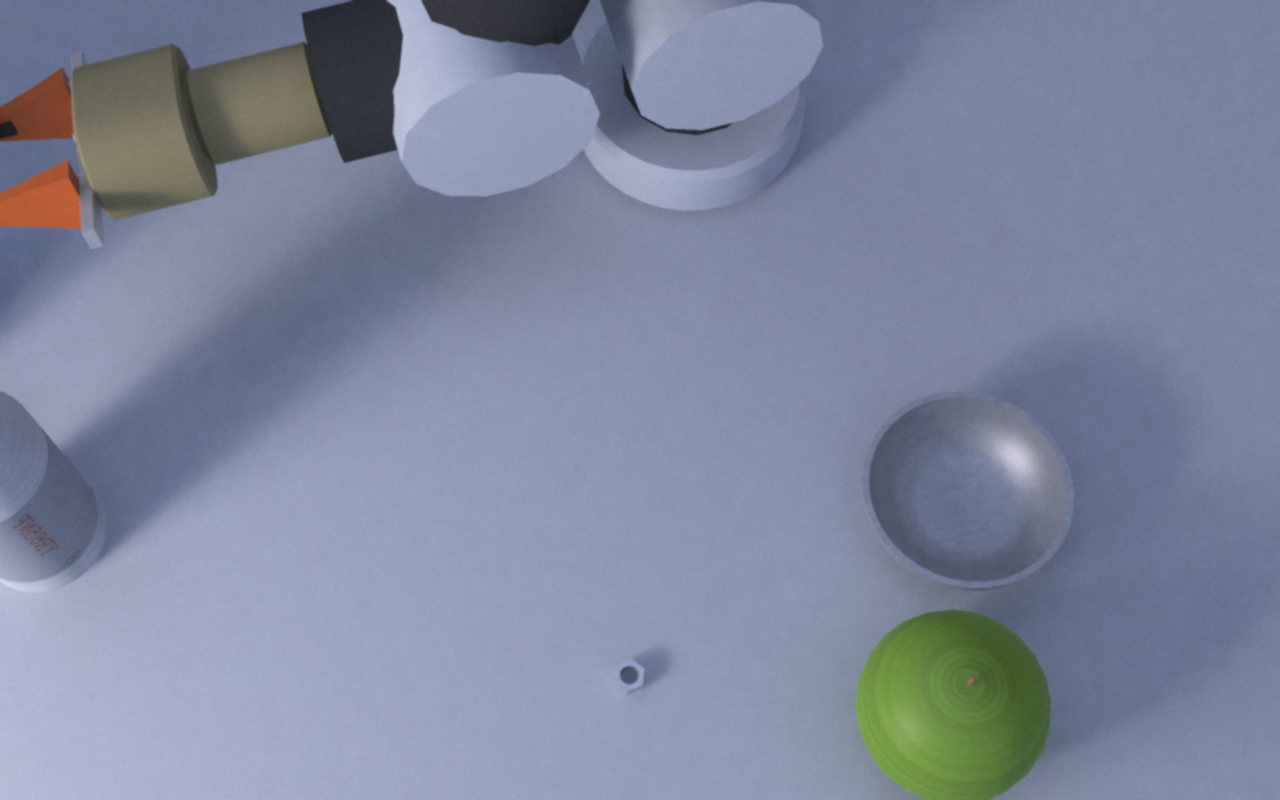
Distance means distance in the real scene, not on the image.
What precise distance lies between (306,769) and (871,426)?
0.305m

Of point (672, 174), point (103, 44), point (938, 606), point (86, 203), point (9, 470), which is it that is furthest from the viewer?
point (103, 44)

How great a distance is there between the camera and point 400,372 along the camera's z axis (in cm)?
78.2

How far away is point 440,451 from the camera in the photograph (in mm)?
765

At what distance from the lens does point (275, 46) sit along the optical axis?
0.861 meters

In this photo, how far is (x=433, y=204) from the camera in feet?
2.694

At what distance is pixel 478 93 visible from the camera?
2.226 ft

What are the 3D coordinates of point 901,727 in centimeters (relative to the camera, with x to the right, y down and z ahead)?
(10.5, 13.2, 64.8)

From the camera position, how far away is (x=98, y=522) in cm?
73.5

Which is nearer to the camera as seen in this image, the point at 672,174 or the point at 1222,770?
the point at 1222,770

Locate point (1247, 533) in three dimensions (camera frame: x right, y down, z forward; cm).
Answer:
(28.4, 6.2, 75.0)

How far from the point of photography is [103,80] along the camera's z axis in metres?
0.702

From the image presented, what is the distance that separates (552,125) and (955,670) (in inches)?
11.53

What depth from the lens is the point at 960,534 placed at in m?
0.745

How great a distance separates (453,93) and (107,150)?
0.497 feet

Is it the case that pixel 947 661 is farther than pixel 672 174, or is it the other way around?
pixel 672 174

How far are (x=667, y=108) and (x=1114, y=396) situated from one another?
25.7cm
